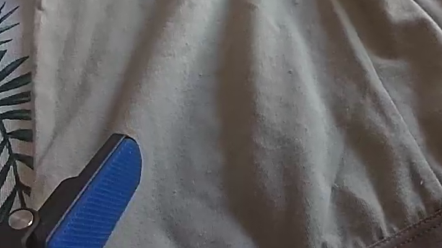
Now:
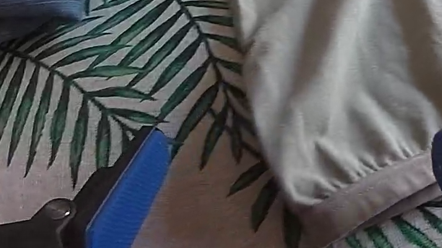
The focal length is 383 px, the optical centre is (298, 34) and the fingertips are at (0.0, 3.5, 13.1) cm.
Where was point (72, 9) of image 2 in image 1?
out of view
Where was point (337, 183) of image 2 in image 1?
out of view
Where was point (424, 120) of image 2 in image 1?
out of view
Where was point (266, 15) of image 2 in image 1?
[60, 129]
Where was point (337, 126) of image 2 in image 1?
out of view
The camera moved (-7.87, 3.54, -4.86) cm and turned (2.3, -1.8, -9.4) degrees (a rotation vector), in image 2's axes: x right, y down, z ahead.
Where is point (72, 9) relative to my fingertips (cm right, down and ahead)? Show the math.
In image 1: out of view, so can't triangulate
Depth ≈ 14.7 cm
Right of the camera ≈ -9.9 cm
Down from the camera ≈ -1.1 cm
Offset = (right, down, depth) - fingertips = (-9.9, -1.1, 14.7) - (0.0, 3.5, 13.1) = (-9.9, -4.6, 1.6) cm
Between the fingers? no
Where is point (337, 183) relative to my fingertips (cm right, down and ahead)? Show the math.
In image 1: out of view, so can't triangulate
Depth ≈ 11.7 cm
Right of the camera ≈ 1.3 cm
Down from the camera ≈ 4.8 cm
Offset = (right, down, depth) - fingertips = (1.3, 4.8, 11.7) - (0.0, 3.5, 13.1) = (1.3, 1.3, -1.4) cm
Between the fingers? yes
